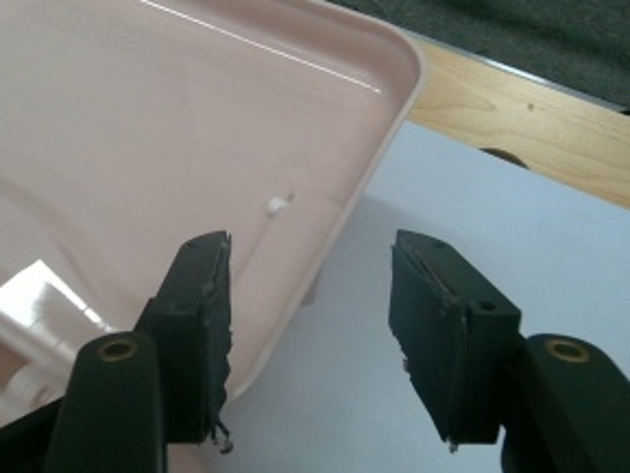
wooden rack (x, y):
not found
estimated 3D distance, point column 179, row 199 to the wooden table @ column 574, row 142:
10.1 inches
